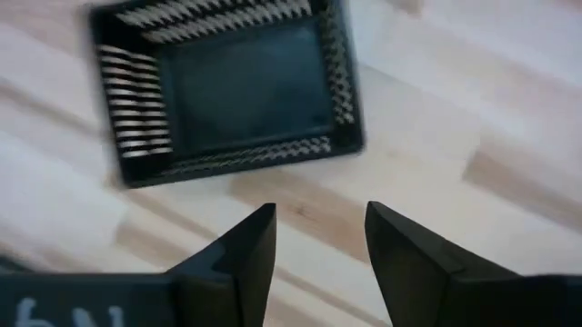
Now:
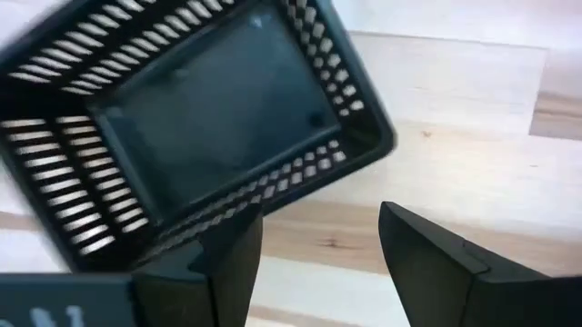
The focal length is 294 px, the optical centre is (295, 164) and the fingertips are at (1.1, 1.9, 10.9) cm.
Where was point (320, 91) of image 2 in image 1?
[327, 98]
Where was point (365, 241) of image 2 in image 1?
[323, 217]
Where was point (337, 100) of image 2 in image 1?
[337, 109]
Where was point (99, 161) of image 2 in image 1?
[152, 94]
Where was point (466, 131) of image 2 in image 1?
[416, 160]
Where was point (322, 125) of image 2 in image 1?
[320, 122]
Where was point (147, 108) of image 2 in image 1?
[196, 68]
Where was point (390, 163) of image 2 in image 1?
[355, 164]
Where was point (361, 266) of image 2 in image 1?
[314, 234]
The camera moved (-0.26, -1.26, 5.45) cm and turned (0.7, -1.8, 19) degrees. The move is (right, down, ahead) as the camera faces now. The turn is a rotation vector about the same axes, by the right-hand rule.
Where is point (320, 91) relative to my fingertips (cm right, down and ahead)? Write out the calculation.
In image 1: (327, 98)
Lens distortion: small
Corrected for the turn = (327, 98) rotated by (-0.7, 1.8, -19) degrees = (313, 93)
Disparity in x = 313 - 320 = -7 px, too small to triangulate
Depth by eye: about 16.5 cm
Right of the camera = (x - centre x) * depth / focal length = (320 - 295) * 16.5 / 294 = 1.4 cm
Down from the camera = (y - centre y) * depth / focal length = (91 - 164) * 16.5 / 294 = -4.1 cm
Offset = (right, down, depth) - fingertips = (1.4, -4.1, 16.5) - (1.1, 1.9, 10.9) = (0.3, -6.0, 5.6) cm
Between the fingers? no
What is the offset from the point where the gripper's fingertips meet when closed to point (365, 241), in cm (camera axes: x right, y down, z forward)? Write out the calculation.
In image 1: (323, 217)
Lens distortion: small
Corrected for the turn = (323, 217) rotated by (-0.7, 1.8, -19) degrees = (349, 207)
Disparity in y = 207 - 241 = -34 px
Pixels from centre = 207 - 164 = 43 px
Depth = (focal length * move down - pixels from centre * move ahead) / disparity = (294 * (-1.26) - 43 * 5.45) / (-34) = (-370.44 - 234.35) / (-34) = -604.79 / (-34) = 17.8 cm
Right of the camera = (x - centre x) * depth / focal length = (365 - 295) * 17.8 / 294 = 4.2 cm
Down from the camera = (y - centre y) * depth / focal length = (241 - 164) * 17.8 / 294 = 4.7 cm
Offset = (right, down, depth) - fingertips = (4.2, 4.7, 17.8) - (1.1, 1.9, 10.9) = (3.1, 2.8, 6.9) cm
Between the fingers? no
